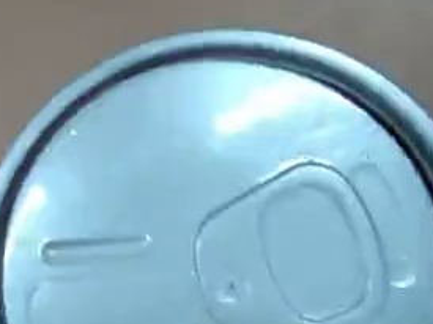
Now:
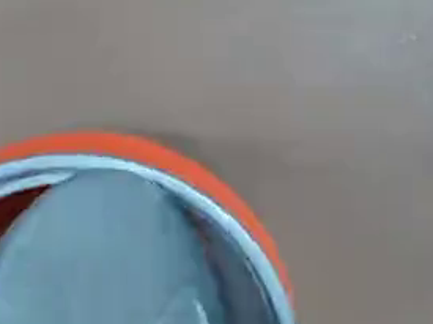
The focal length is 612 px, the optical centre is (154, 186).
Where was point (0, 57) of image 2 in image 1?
[64, 37]
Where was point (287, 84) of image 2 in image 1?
[366, 10]
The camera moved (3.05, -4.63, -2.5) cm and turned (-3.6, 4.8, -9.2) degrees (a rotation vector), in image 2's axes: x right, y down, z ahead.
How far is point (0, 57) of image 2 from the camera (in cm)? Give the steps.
In image 1: (64, 37)
Lens distortion: small
With the camera's turn undone = (64, 37) rotated by (3.6, -4.8, 9.2) degrees = (38, -24)
Parallax in y = -24 - 57 = -81 px
Pixels from centre = -24 - 186 = -210 px
Depth = (focal length * move down - pixels from centre * move ahead) / parallax = (612 * (-4.63) - (-210) * (-2.5)) / (-81) = (-2833.56 - 525) / (-81) = -3358.56 / (-81) = 41.5 cm
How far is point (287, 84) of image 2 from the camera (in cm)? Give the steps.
In image 1: (366, 10)
Lens distortion: small
With the camera's turn undone = (366, 10) rotated by (3.6, -4.8, 9.2) degrees = (341, 5)
Parallax in y = 5 - 84 = -79 px
Pixels from centre = 5 - 186 = -181 px
Depth = (focal length * move down - pixels from centre * move ahead) / parallax = (612 * (-4.63) - (-181) * (-2.5)) / (-79) = (-2833.56 - 452.5) / (-79) = -3286.06 / (-79) = 41.6 cm
